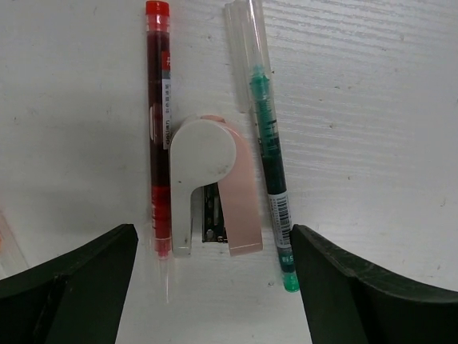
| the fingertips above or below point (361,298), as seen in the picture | above |
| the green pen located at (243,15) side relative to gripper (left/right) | right |
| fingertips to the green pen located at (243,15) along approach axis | 2.2 inches |
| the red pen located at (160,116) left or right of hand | left |
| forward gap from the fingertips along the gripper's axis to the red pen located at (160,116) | 1.2 inches |
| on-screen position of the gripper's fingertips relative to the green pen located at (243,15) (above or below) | below |
